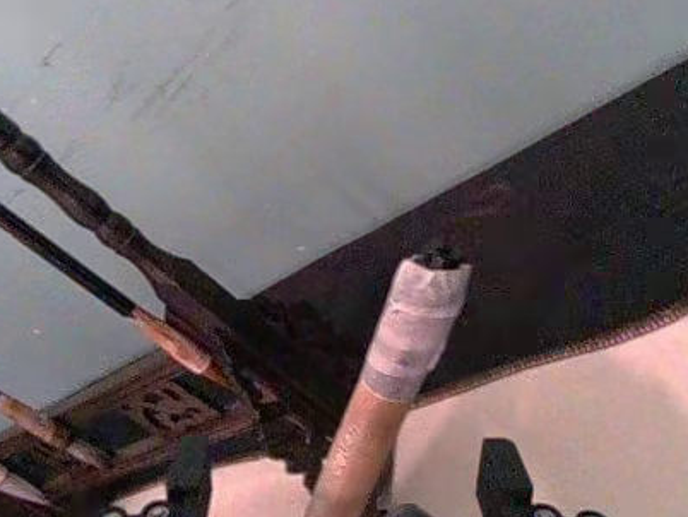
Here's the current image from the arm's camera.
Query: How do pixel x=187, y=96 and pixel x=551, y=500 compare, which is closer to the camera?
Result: Pixel x=551, y=500.
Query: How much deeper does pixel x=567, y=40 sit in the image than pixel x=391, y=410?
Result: Roughly 7.8 in farther from the camera.
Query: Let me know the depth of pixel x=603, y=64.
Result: Approximately 13.9 in.
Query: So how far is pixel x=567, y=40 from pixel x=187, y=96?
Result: I'd say 8.5 in.
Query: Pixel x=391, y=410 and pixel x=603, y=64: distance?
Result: Best guess: 10.8 in.
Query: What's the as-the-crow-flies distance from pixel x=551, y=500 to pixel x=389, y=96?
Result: They're about 9.2 in apart.
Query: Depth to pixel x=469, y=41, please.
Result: Close to 14.0 in.
